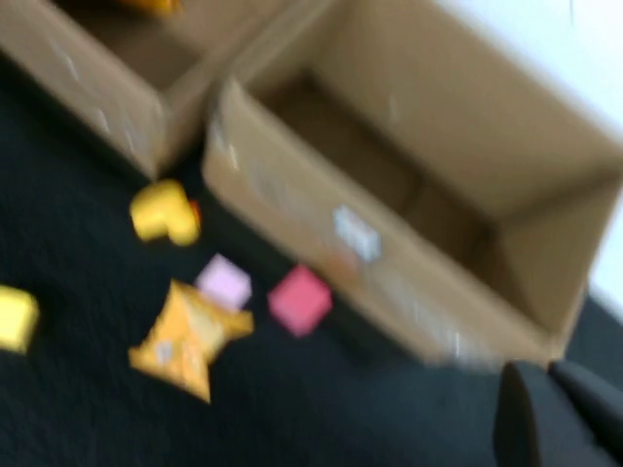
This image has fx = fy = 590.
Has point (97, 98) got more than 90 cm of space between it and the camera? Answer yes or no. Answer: No
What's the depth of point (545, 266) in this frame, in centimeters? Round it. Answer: 46 cm
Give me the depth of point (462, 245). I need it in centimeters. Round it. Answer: 60 cm
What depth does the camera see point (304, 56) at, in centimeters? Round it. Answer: 51 cm
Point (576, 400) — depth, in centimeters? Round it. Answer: 10 cm
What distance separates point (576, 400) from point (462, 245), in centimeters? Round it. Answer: 51 cm
